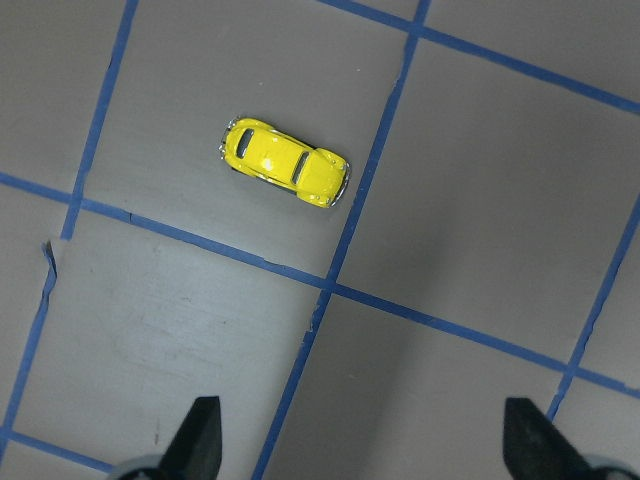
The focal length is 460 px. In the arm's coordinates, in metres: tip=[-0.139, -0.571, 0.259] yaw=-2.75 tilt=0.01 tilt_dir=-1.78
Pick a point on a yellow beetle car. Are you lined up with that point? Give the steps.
Yellow beetle car: pixel (261, 152)
Going straight down, the gripper lands at: (335, 275)
Error right in the picture ≈ -0.061 m
Error up in the picture ≈ 0.109 m
Picture right, in the arm's axes = (cos(yaw), sin(yaw)) = (cos(-2.75), sin(-2.75)) = (-0.924, -0.382)
Picture up, in the arm's axes = (-sin(yaw), cos(yaw)) = (0.382, -0.924)
Move = error right * picture right + error up * picture up = -0.061 * (-0.924, -0.382) + 0.109 * (0.382, -0.924) = (0.098, -0.077) m
Target = tip + move = (-0.139, -0.571) + (0.098, -0.077) = (-0.041, -0.648) m
Length of the move = sqrt(0.098^2 + (-0.077)^2) = 0.125 m
Lined up (within 0.02 m)? 0.125 >= 0.02, so no
